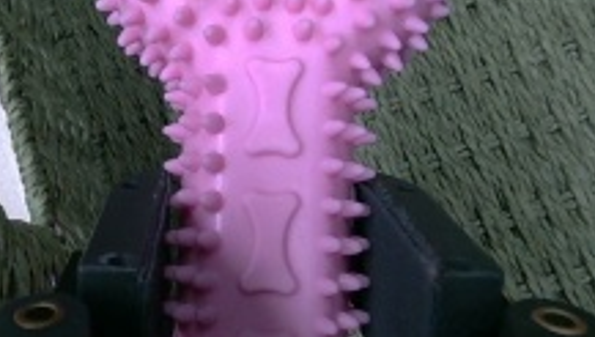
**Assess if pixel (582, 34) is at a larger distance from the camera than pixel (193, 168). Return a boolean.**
true

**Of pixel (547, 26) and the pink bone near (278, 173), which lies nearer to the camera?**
the pink bone near (278, 173)

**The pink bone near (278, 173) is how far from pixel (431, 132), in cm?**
roughly 15.1 cm

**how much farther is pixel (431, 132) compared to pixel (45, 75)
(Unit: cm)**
roughly 3.7 cm

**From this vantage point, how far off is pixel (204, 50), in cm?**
roughly 8.2 cm

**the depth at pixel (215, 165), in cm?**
roughly 8.0 cm

